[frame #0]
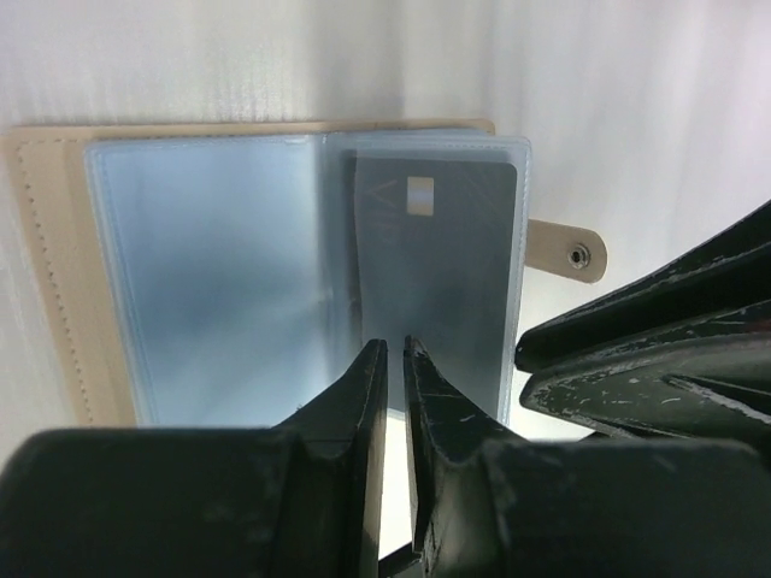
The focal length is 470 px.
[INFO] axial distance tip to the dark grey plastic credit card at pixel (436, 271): 1.5 cm
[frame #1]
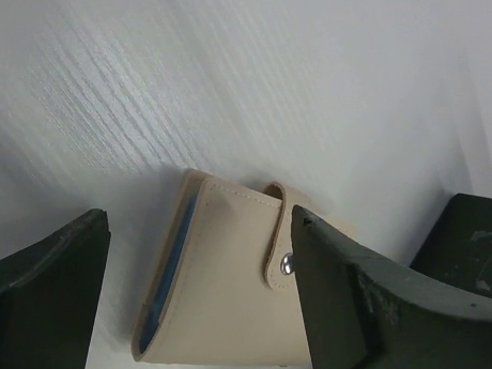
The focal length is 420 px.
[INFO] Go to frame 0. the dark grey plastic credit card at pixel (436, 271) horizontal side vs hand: right
